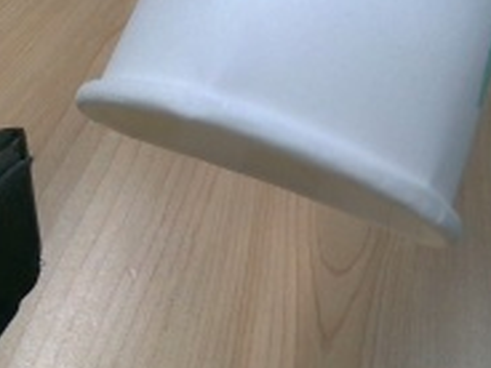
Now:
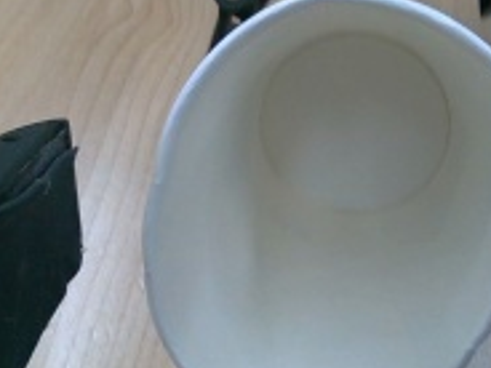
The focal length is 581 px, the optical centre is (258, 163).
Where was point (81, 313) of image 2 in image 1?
[63, 299]
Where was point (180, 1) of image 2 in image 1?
hidden
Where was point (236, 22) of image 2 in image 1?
moved
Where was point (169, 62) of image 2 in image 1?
hidden
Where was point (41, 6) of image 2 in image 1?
out of view
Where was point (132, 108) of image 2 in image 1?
hidden
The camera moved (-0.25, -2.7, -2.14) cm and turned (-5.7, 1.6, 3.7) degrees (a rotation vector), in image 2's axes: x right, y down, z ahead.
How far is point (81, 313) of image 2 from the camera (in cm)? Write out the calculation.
Same point in image 1: (63, 299)
Lens distortion: small
Without the rotation = (63, 299) rotated by (5.7, -1.6, -3.7) degrees = (56, 253)
Parallax in y = 253 - 313 = -60 px
Pixels from centre = 253 - 163 = 90 px
Depth = (focal length × move down - pixels from centre × move ahead) / parallax = (581 × (-2.7) - 90 × (-2.14)) / (-60) = (-1568.7 - (-192.6)) / (-60) = -1376.1 / (-60) = 22.9 cm
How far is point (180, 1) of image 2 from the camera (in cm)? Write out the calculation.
Same point in image 1: hidden, so can't triangulate
Estimated depth ≈ 35.2 cm
